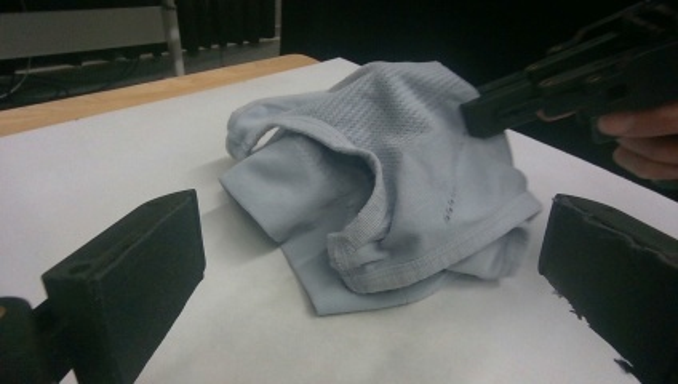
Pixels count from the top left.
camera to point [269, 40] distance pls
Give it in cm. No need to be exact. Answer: about 255 cm
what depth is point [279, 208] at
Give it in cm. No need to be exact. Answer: about 22 cm
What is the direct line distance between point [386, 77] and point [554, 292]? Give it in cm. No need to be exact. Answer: about 20 cm
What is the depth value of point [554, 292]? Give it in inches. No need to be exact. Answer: about 10 in
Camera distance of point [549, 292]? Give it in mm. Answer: about 254 mm
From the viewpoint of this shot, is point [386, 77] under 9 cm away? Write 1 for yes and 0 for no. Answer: 0
